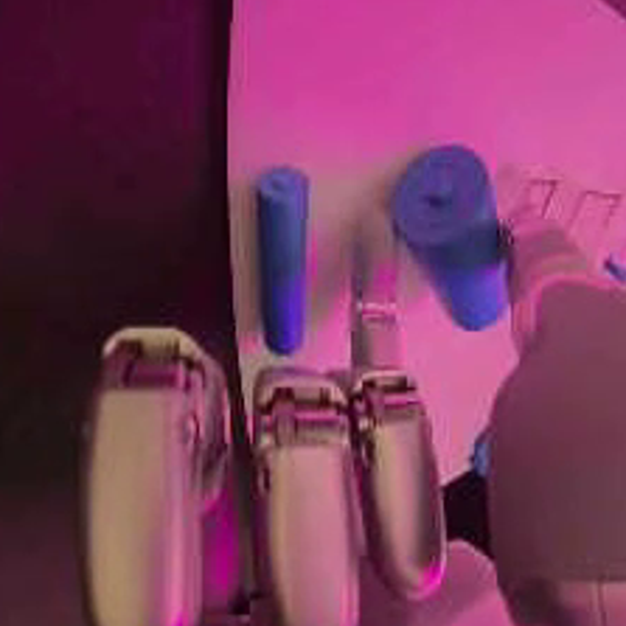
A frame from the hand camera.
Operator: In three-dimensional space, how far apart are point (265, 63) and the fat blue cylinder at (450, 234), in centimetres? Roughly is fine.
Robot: about 7 centimetres
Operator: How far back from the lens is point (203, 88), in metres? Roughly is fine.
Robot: about 0.09 metres
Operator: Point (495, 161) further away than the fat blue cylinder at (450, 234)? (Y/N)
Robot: Y
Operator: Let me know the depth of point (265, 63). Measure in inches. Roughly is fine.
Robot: about 4 inches
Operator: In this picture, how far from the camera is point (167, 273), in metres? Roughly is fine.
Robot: about 0.12 metres
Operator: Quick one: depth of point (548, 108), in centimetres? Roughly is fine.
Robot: about 12 centimetres
